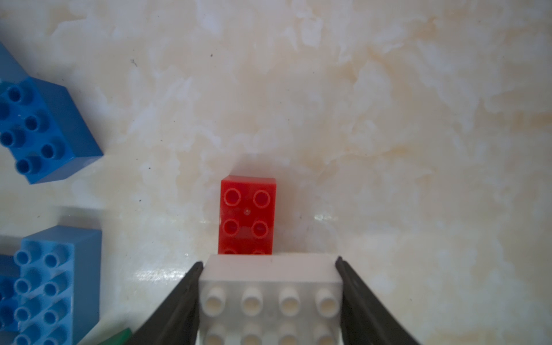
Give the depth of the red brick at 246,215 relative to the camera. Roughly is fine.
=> 11 cm.
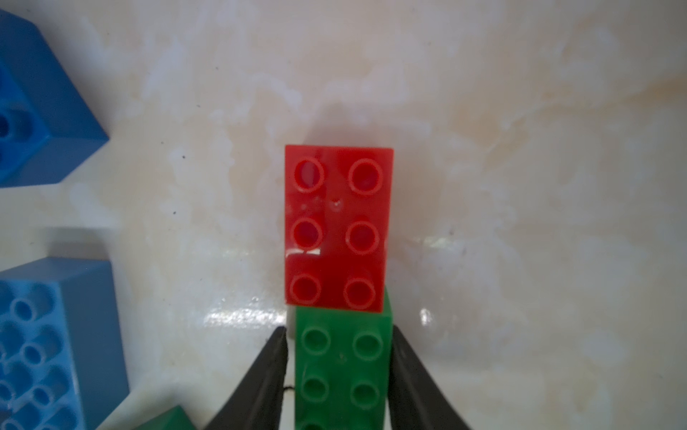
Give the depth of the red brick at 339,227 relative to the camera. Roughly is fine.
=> 7 cm.
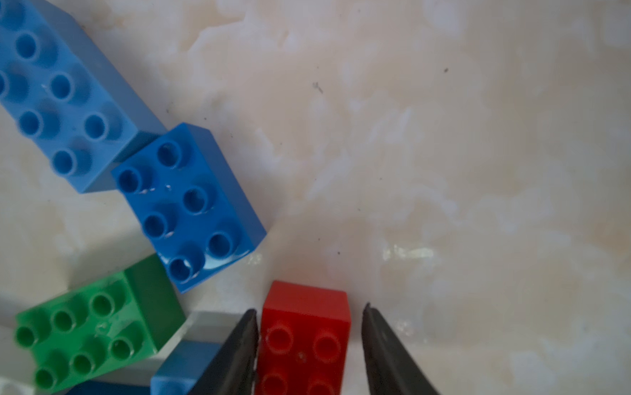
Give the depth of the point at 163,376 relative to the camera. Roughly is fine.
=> 10 cm.
